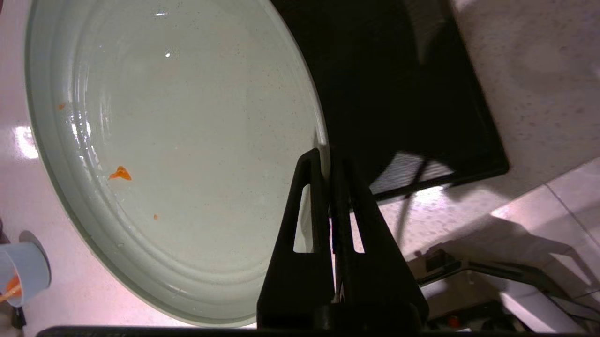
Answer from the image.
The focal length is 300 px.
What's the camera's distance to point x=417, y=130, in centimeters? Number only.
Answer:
21.8
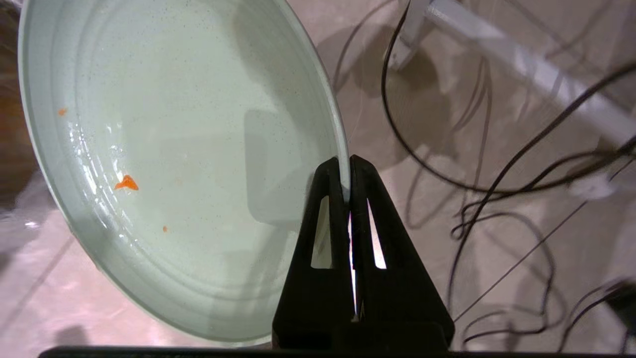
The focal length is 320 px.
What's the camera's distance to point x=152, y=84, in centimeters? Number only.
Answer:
18.3
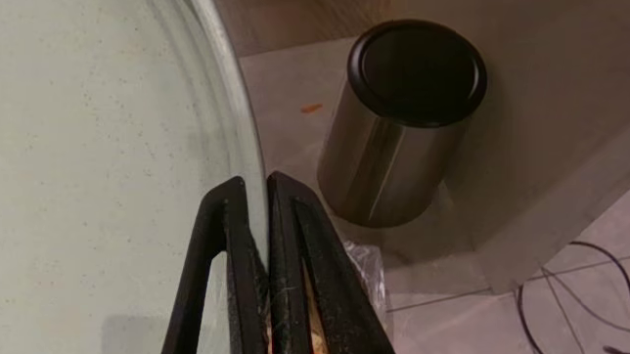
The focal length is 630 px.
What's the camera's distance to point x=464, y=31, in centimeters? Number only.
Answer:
110.5
